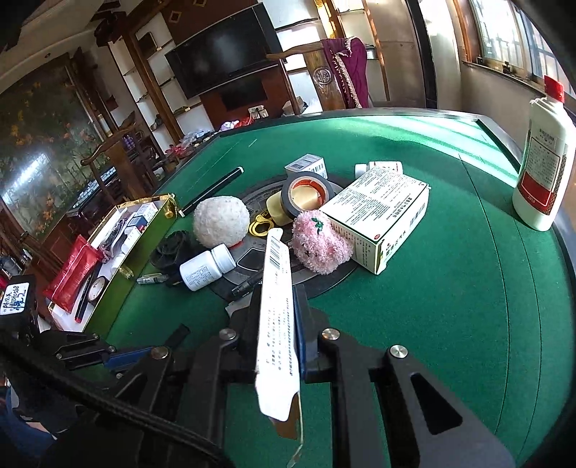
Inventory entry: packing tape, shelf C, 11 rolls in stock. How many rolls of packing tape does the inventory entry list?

The entry lists 11 rolls of packing tape.

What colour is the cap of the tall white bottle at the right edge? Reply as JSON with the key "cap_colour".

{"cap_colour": "red"}

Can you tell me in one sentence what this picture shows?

A robot's black gripper reaches over a green table holding a jumble of small items, including a roll of tape, a carton and fluffy balls, with chairs and a dark screen in the room behind.

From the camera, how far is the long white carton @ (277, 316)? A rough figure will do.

9 centimetres

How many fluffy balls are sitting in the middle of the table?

Two fluffy balls

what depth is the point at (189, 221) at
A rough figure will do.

36 centimetres

